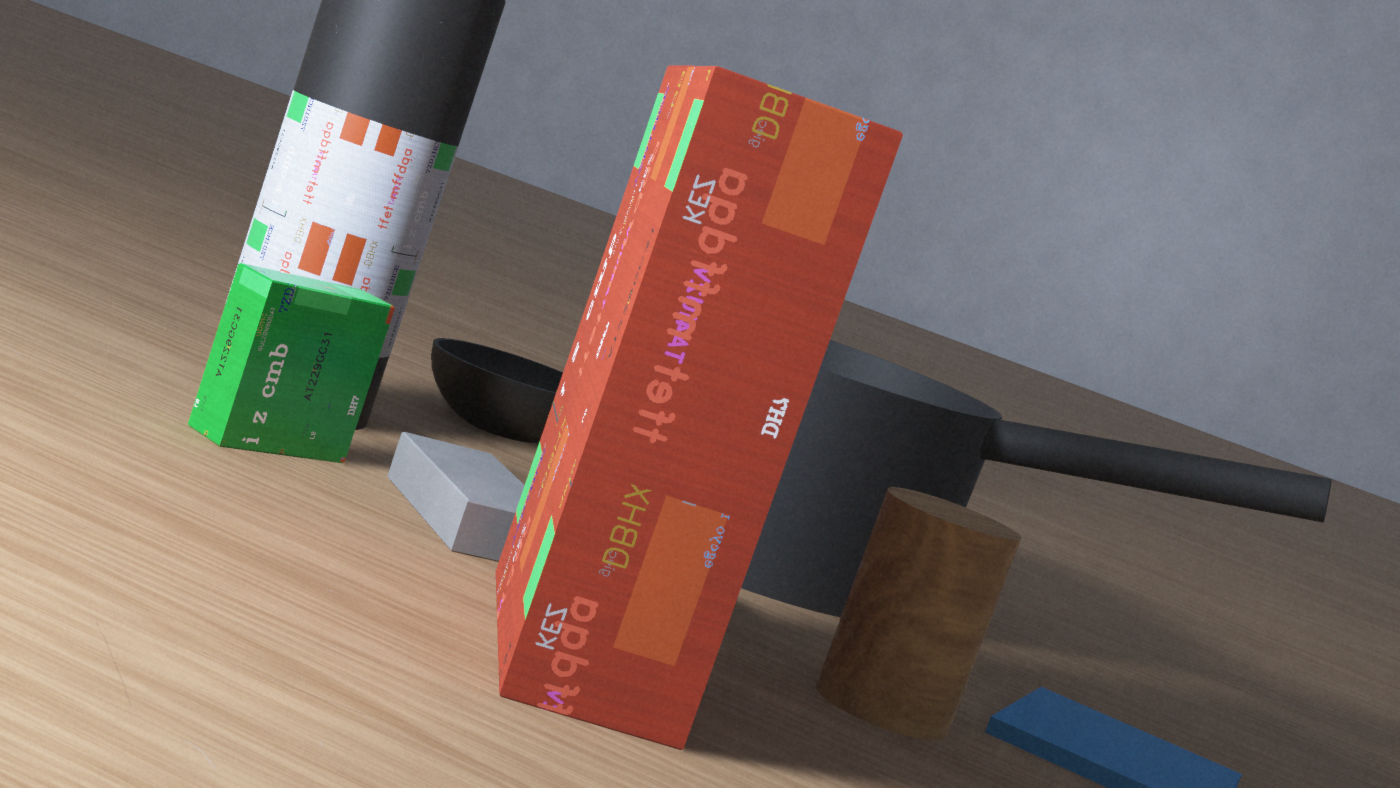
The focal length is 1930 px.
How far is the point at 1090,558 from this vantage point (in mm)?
1456

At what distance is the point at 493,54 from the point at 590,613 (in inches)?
134.83

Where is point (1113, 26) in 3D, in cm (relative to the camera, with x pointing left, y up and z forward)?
(-77.0, 68.4, 359.2)

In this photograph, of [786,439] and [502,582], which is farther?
[502,582]

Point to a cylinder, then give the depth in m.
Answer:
(917, 614), 0.776 m

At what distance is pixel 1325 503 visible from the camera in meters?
0.928

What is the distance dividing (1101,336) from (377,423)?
2739 millimetres

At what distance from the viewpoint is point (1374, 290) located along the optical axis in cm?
346.5

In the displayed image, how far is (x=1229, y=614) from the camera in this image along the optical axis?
1420 millimetres

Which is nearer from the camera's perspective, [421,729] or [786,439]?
[421,729]

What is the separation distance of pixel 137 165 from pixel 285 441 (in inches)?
41.10

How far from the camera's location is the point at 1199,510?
6.882ft

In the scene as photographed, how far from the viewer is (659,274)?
2.085 ft

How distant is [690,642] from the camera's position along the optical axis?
65.8 centimetres

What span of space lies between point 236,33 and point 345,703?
3.758 meters

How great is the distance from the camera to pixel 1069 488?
1.872 m

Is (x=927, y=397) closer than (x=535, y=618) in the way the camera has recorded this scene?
No

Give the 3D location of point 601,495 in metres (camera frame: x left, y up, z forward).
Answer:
(0.033, -0.034, 0.646)
